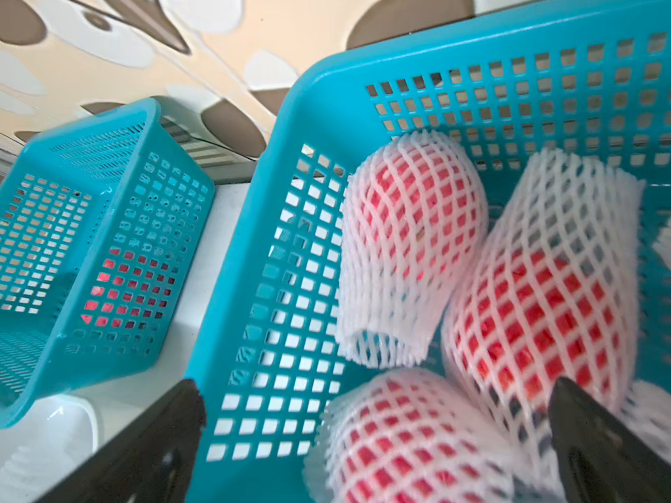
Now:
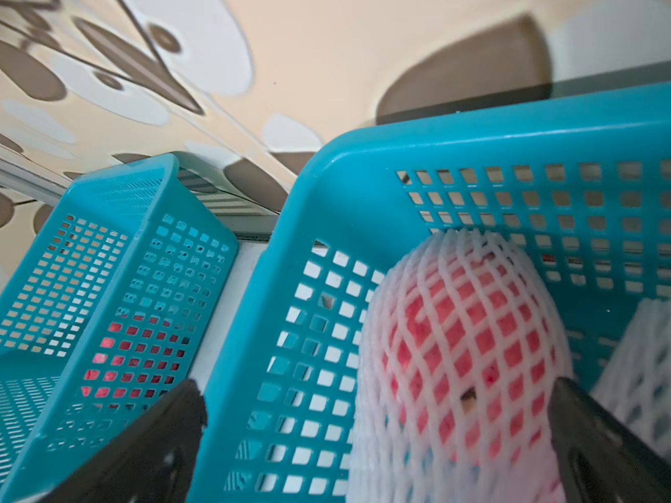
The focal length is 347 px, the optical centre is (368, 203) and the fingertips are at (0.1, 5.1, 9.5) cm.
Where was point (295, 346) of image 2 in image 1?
[282, 257]
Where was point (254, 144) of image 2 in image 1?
[235, 83]
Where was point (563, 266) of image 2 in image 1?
[489, 157]
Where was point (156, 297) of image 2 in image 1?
[143, 239]
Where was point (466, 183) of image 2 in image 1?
[418, 89]
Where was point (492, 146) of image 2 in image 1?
[441, 53]
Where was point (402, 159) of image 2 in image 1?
[371, 73]
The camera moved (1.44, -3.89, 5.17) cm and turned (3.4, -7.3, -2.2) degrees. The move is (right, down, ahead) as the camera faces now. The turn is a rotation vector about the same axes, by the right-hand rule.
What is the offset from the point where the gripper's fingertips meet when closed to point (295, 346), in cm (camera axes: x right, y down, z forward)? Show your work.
In image 1: (282, 257)
Lens distortion: small, but non-square pixels can throw off triangulation
Depth by eye: about 16.7 cm
Right of the camera: about -3.5 cm
Down from the camera: about 6.4 cm
Offset = (right, down, depth) - fingertips = (-3.5, 6.4, 16.7) - (0.1, 5.1, 9.5) = (-3.6, 1.3, 7.2) cm
Between the fingers? no
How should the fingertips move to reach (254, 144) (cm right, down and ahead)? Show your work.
In image 1: (235, 83)
Lens distortion: small, but non-square pixels can throw off triangulation
Depth by eye: about 25.4 cm
Right of the camera: about -8.3 cm
Down from the camera: about -4.0 cm
Offset = (right, down, depth) - fingertips = (-8.3, -4.0, 25.4) - (0.1, 5.1, 9.5) = (-8.4, -9.1, 15.9) cm
Between the fingers? no
